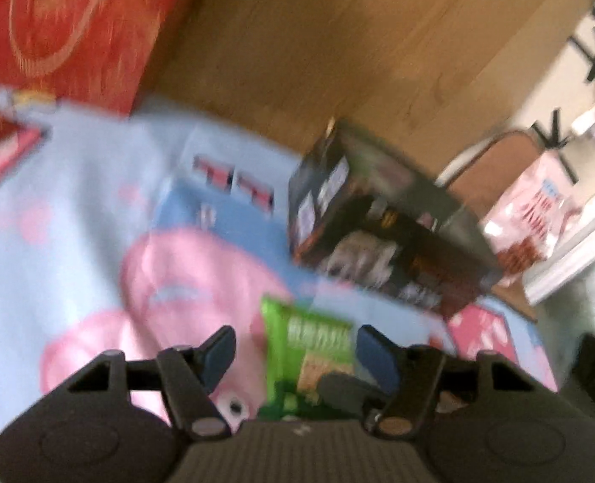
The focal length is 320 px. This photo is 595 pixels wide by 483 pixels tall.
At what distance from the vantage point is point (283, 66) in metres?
0.322

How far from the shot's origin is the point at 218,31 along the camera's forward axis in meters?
0.281

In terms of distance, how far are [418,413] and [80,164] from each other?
0.778ft

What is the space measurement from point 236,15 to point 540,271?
0.784m

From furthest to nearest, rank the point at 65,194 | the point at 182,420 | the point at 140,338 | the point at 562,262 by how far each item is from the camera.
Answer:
the point at 562,262 → the point at 65,194 → the point at 140,338 → the point at 182,420

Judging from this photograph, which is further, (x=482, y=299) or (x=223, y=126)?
(x=482, y=299)

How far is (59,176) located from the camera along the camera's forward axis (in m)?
0.163

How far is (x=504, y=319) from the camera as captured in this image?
1.341 ft

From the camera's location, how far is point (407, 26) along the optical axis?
27.9cm

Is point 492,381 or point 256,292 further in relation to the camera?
point 256,292

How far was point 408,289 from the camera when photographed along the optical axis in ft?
0.856

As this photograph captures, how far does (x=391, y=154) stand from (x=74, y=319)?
0.988ft

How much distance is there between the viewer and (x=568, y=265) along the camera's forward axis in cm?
52.5

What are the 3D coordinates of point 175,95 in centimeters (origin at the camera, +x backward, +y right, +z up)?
(-32.1, -14.1, 17.2)

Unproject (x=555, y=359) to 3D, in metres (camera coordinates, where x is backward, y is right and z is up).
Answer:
(-0.497, 0.584, -0.258)

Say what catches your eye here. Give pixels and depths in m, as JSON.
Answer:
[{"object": "pink snack bag", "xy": [526, 217], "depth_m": 0.389}, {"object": "green snack packet", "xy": [311, 349], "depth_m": 0.171}]

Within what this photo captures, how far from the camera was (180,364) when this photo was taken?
0.274 ft

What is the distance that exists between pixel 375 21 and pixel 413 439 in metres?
0.368
